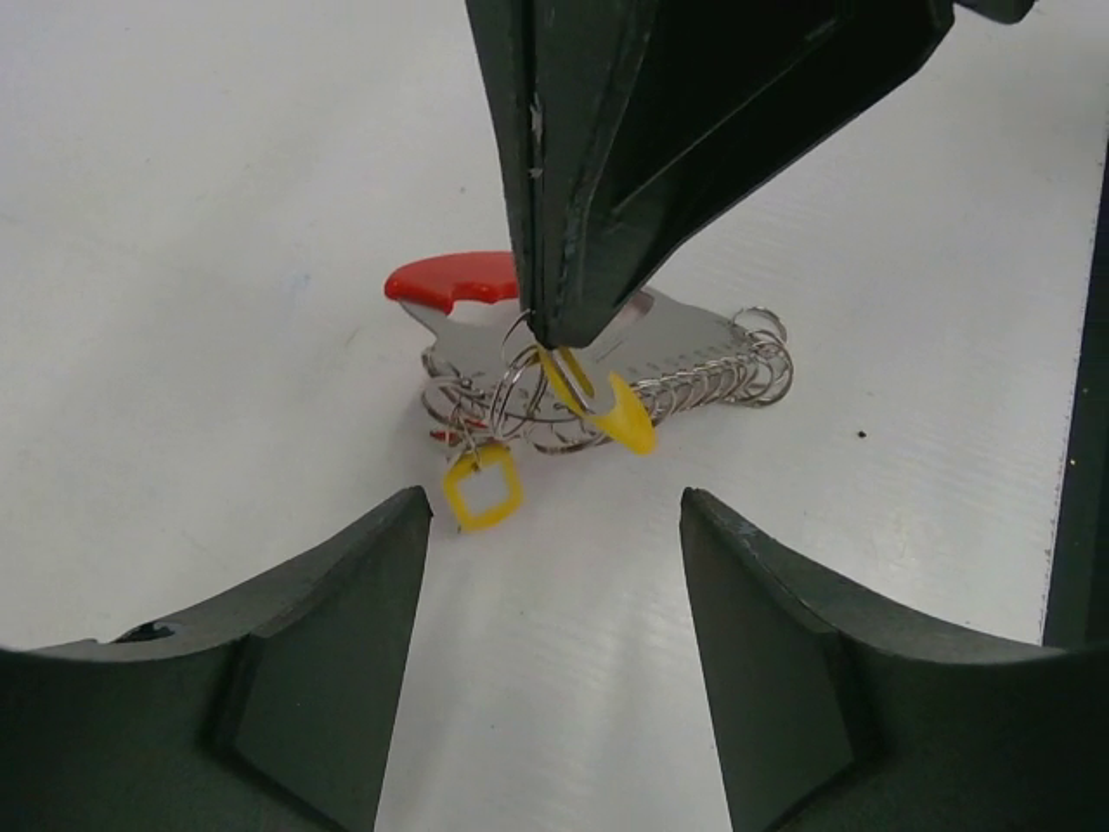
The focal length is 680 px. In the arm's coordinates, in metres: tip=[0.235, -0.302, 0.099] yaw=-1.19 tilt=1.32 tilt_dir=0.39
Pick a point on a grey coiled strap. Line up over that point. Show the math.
Grey coiled strap: at (702, 385)
Where the gripper would land: (546, 594)
Error right in the image ≈ 0.056 m
Error up in the image ≈ 0.070 m
Image right, in the arm's axes = (cos(yaw), sin(yaw)) = (cos(-1.19), sin(-1.19)) = (0.372, -0.928)
Image up, in the arm's axes = (-sin(yaw), cos(yaw)) = (0.928, 0.372)
Move = error right × image right + error up × image up = 0.056 × (0.372, -0.928) + 0.070 × (0.928, 0.372) = (0.086, -0.026) m
Target = tip + move = (0.235, -0.302) + (0.086, -0.026) = (0.321, -0.328) m
Distance to move = √(0.086² + (-0.026)²) = 0.090 m
Lined up to begin with (within 0.02 m)? 0.090 ≥ 0.02, so no
